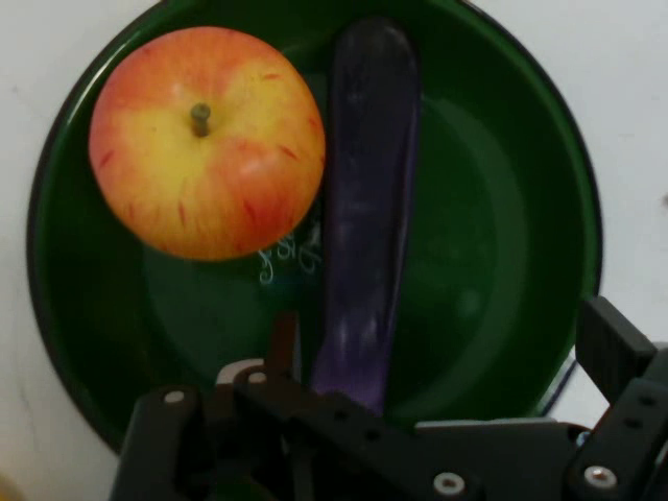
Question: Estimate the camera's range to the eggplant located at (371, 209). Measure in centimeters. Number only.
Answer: 24.0

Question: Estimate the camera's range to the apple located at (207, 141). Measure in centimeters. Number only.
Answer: 20.6

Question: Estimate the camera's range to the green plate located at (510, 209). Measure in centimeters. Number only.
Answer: 26.7

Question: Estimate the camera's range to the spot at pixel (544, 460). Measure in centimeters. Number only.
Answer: 10.6

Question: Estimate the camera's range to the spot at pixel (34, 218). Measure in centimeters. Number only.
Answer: 24.2

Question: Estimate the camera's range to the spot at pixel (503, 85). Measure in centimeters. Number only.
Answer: 25.9

